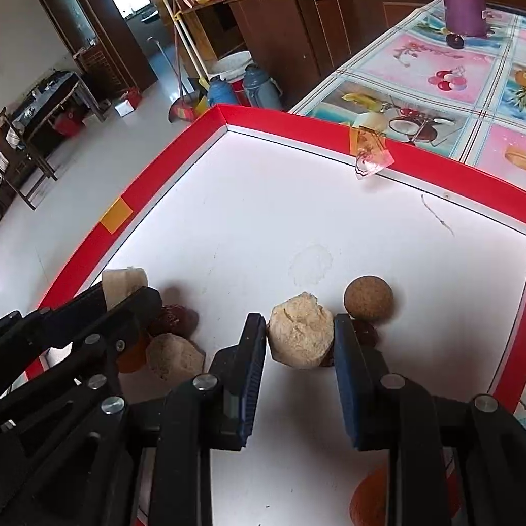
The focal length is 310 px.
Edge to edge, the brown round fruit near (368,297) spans 2.2 cm.
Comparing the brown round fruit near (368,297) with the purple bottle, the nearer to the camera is the brown round fruit.
